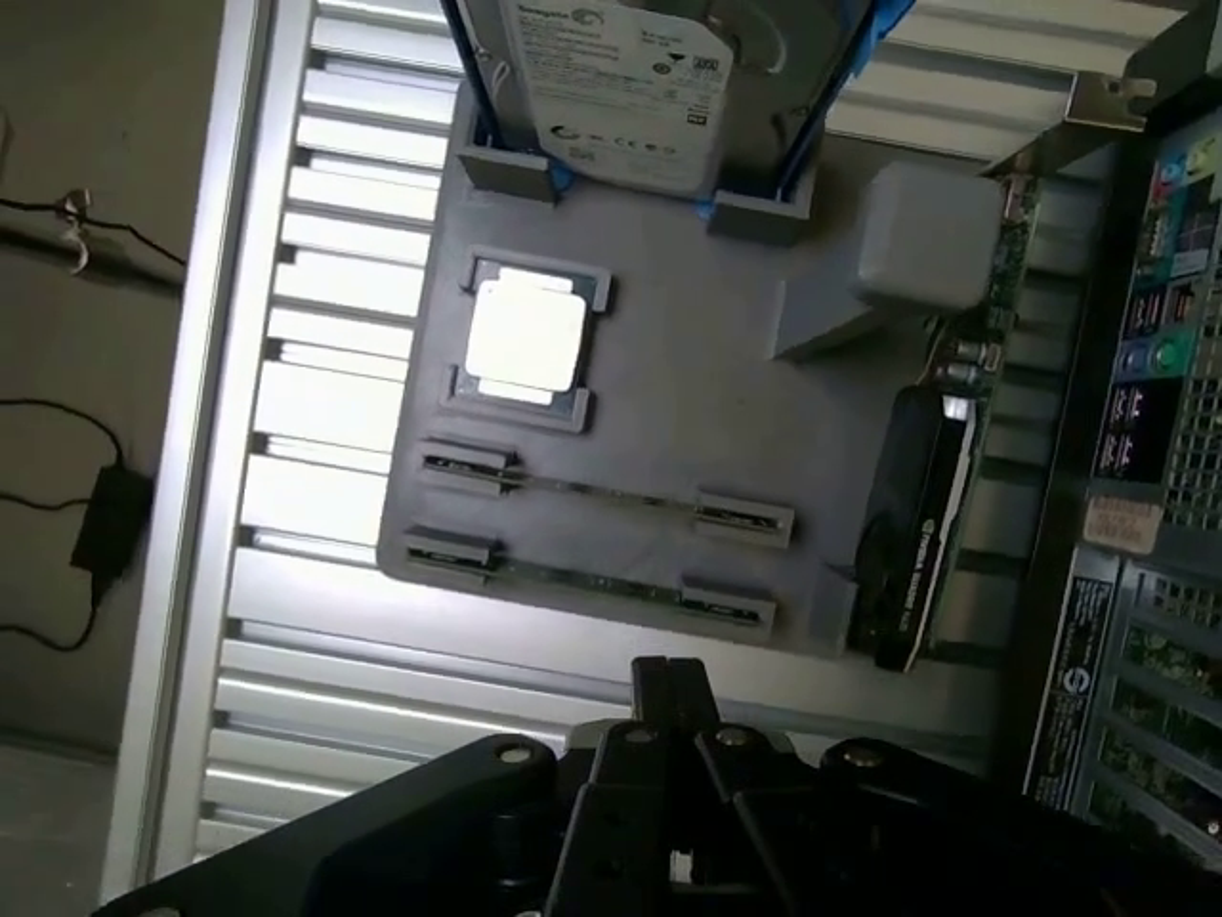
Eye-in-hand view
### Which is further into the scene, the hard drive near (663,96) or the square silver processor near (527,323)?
The square silver processor

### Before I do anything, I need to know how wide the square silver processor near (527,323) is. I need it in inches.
Approximately 1.7 inches

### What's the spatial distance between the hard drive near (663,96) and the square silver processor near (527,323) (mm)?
Approximately 100 millimetres

